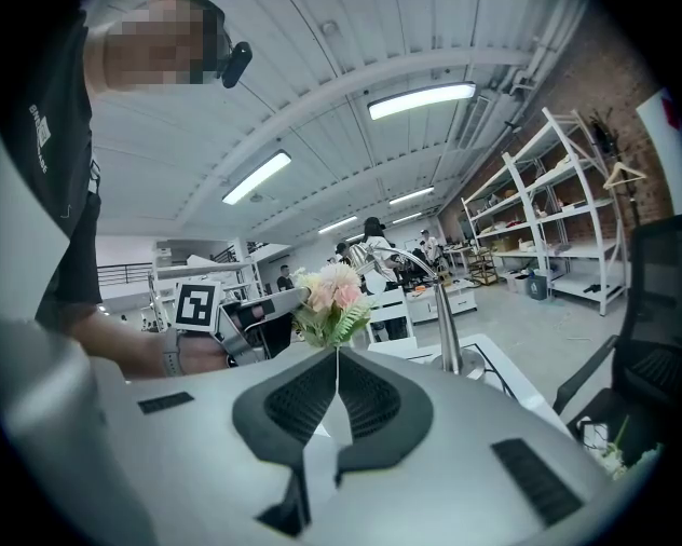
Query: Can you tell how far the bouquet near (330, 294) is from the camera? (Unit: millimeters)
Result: 225 mm or so.
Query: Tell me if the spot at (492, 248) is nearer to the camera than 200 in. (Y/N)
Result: Y
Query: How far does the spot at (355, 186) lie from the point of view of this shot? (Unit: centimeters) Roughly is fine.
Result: Approximately 334 cm.
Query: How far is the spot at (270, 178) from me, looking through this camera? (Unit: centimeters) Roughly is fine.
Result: That's 231 cm.
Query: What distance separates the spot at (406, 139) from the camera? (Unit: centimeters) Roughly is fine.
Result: Looks like 213 cm.
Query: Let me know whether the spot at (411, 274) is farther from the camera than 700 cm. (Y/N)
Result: N
